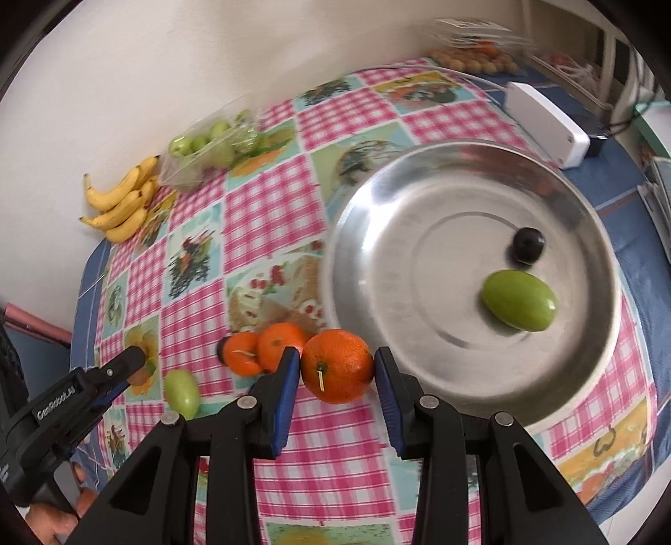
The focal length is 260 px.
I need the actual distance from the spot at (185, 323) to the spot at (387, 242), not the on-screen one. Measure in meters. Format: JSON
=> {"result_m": 0.233}
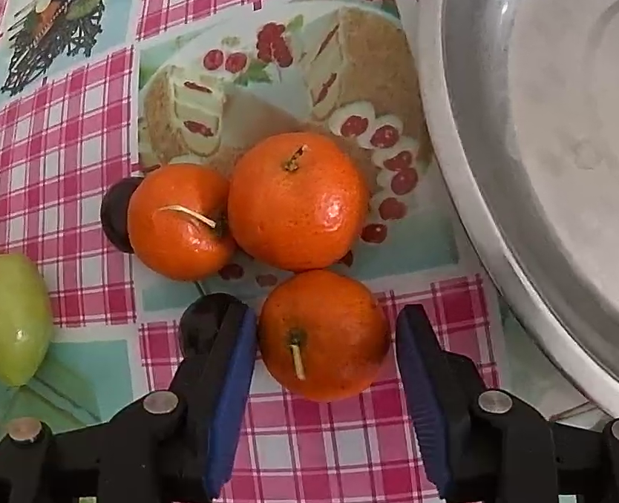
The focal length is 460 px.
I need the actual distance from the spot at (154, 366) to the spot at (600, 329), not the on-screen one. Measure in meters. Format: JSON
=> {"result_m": 0.146}
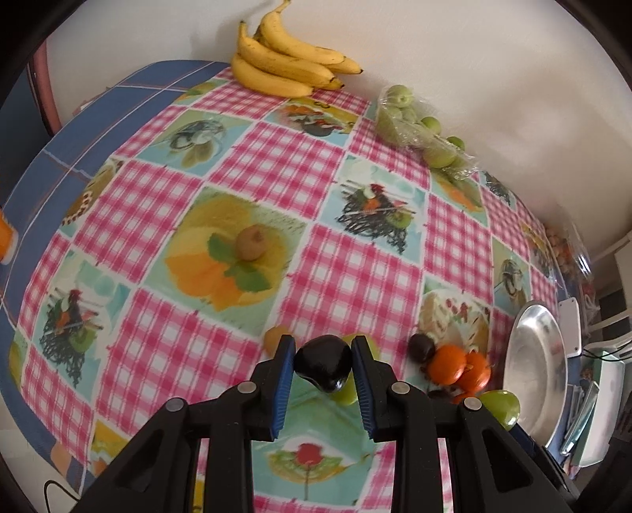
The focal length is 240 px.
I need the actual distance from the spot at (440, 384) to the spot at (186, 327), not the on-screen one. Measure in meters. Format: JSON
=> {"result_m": 0.217}
